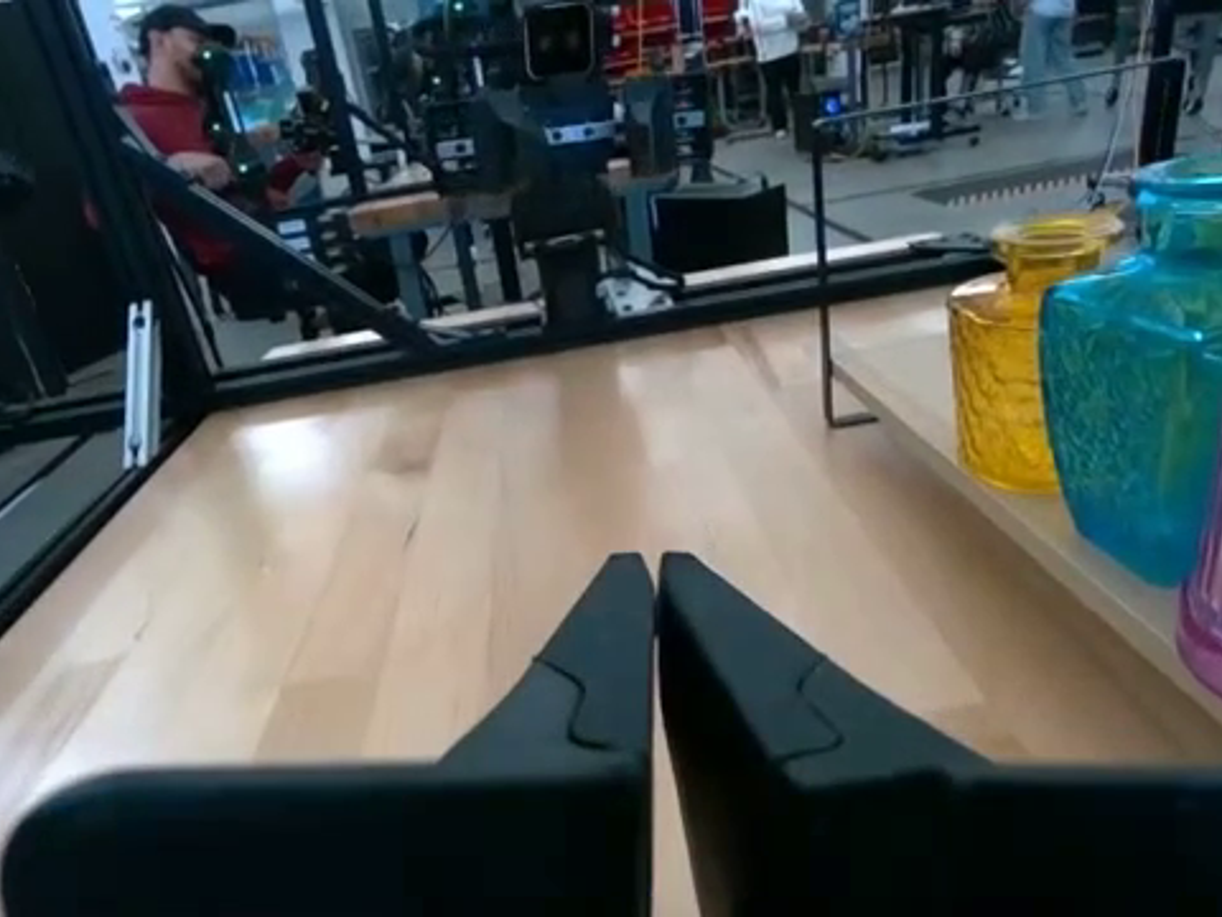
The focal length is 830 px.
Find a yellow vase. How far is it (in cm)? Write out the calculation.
Pixel: (1050, 245)
Edges: (982, 477), (1046, 218)
Size in pixels = √((1046 - 982)² + (477 - 218)²) = 267 px
Actual size ≈ 10.7 cm
Distance from the camera = focal length · actual size / size in pixels = 830 · 10.7 / 267 = 33.3 cm
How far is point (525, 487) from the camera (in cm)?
51.2
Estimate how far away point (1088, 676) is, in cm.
29.8
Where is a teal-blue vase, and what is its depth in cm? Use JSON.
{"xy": [1151, 322], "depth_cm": 23.5}
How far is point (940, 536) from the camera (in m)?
0.393
